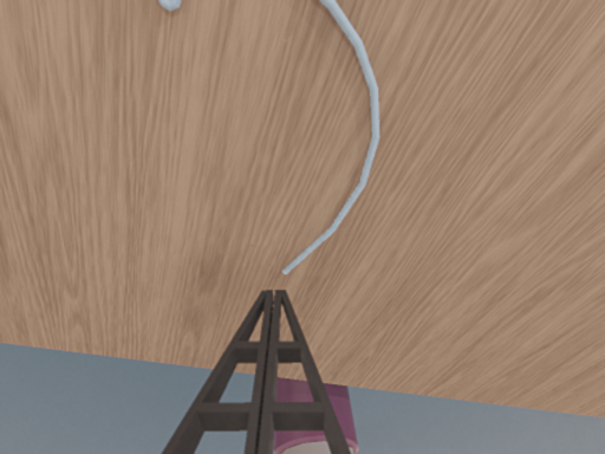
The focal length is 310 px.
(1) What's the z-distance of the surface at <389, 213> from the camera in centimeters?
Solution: ~17.0 cm
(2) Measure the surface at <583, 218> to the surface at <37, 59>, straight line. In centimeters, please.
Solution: ~27.4 cm
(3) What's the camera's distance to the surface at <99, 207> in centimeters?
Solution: ~15.7 cm
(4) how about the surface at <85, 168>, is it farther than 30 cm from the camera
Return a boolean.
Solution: false
